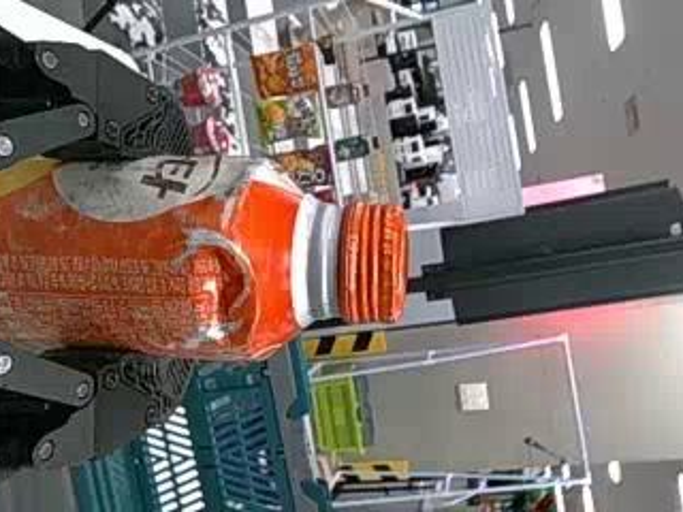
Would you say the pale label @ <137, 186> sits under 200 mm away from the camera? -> yes
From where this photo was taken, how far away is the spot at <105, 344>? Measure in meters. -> around 0.142 m
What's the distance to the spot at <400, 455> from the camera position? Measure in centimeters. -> around 226.5 cm
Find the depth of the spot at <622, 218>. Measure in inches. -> around 52.4 in
